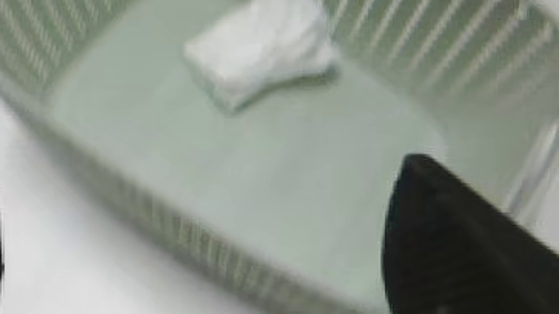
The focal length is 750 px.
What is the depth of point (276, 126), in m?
0.329
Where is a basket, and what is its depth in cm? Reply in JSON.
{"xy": [512, 73], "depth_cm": 29.1}
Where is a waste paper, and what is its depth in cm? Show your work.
Pixel: (261, 40)
Endpoints: (209, 89), (325, 10)
Apparent size = sqrt((325 - 209)**2 + (89 - 10)**2) = 140 px
Real size ~ 6.3 cm
Distance = focal length * real size / apparent size = 750 * 6.3 / 140 = 33.8 cm
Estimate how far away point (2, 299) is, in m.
0.292
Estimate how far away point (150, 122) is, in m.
0.329
